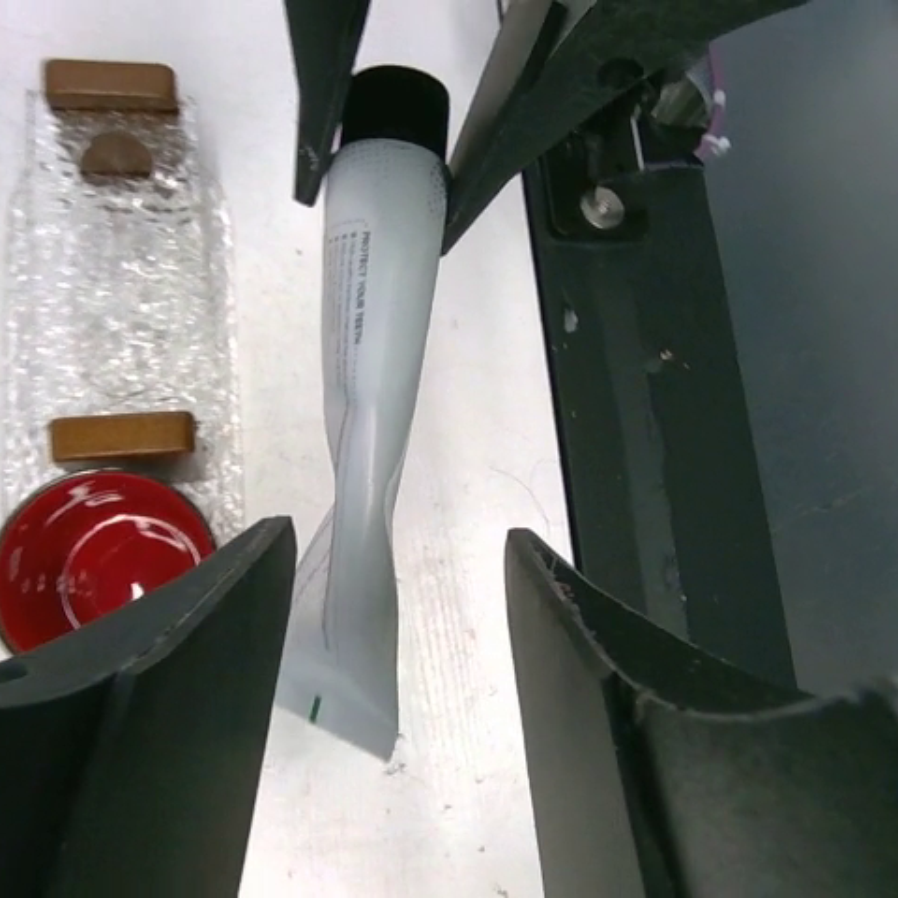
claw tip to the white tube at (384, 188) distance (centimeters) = 8.1
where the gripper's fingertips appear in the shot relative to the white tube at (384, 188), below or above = below
